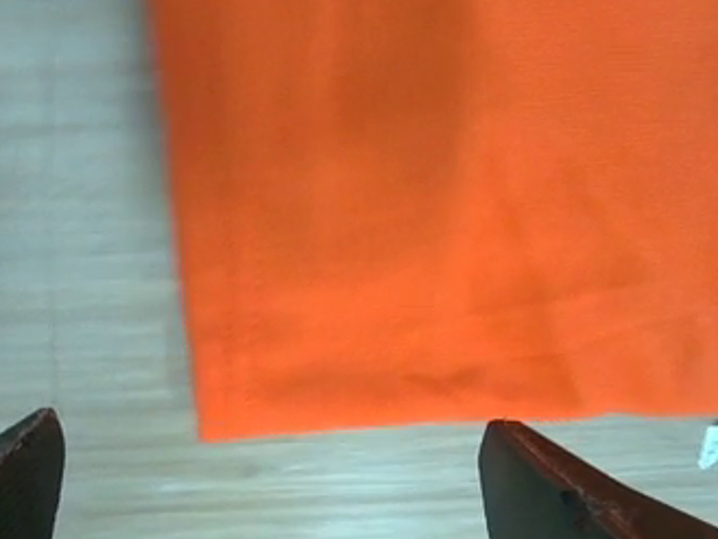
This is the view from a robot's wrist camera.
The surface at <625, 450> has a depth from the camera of 9 in.
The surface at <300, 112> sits 7 in from the camera.
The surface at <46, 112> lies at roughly 7 in from the camera.
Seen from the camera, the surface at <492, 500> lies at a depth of 6 in.
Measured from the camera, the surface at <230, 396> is 8 in away.
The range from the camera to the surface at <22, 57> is 7 in.
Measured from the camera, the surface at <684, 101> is 7 in away.
